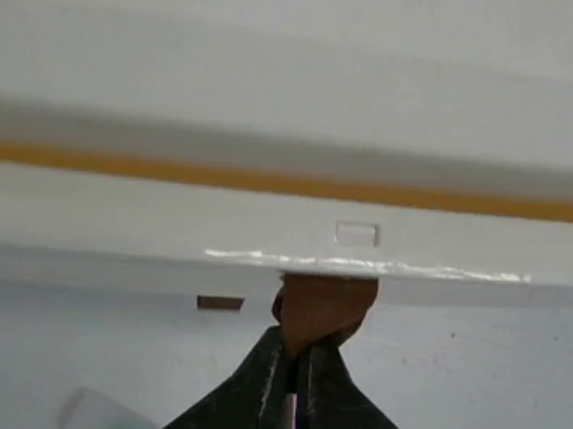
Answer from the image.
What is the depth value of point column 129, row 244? 3.9 inches.
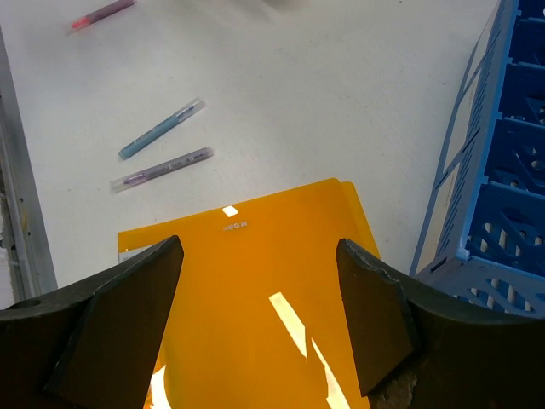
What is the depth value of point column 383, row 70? 16.1 inches.
